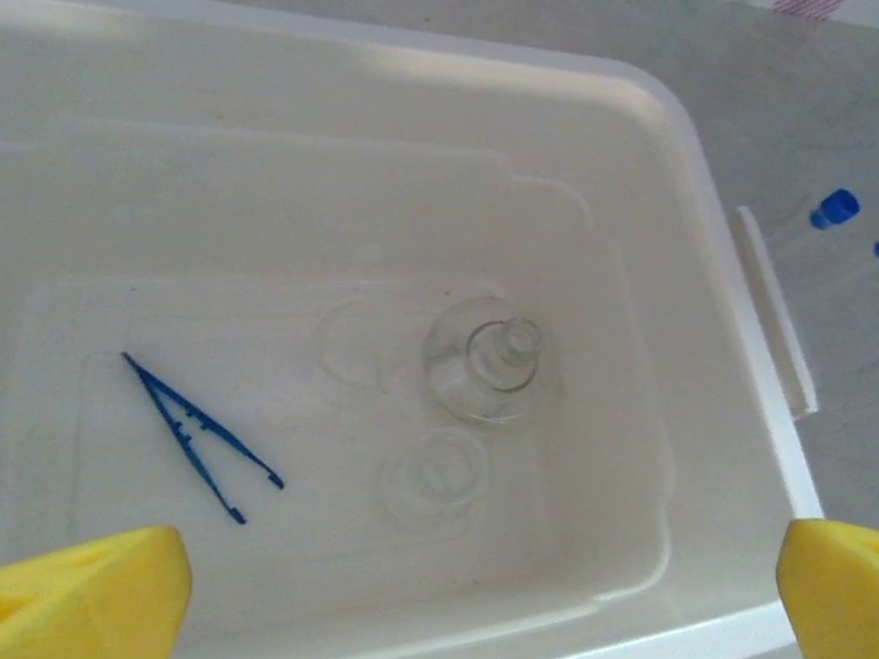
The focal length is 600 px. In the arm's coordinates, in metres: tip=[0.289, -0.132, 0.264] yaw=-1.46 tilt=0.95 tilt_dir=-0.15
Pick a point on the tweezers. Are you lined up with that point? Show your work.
Tweezers: pixel (153, 384)
Going straight down, the gripper lands at: (318, 598)
Gap right in the picture ≈ -0.095 m
Gap up in the picture ≈ 0.101 m
Picture right, in the arm's axes = (cos(yaw), sin(yaw)) = (cos(-1.46), sin(-1.46)) = (0.111, -0.994)
Picture up, in the arm's axes = (-sin(yaw), cos(yaw)) = (0.994, 0.111)
Move = gap right × picture right + gap up × picture up = -0.095 × (0.111, -0.994) + 0.101 × (0.994, 0.111) = (0.090, 0.106) m
Target = tip + move = (0.289, -0.132) + (0.090, 0.106) = (0.379, -0.026) m
Distance to move = √(0.090² + 0.106²) = 0.139 m
Lined up (within 0.02 m)? 0.139 ≥ 0.02, so no
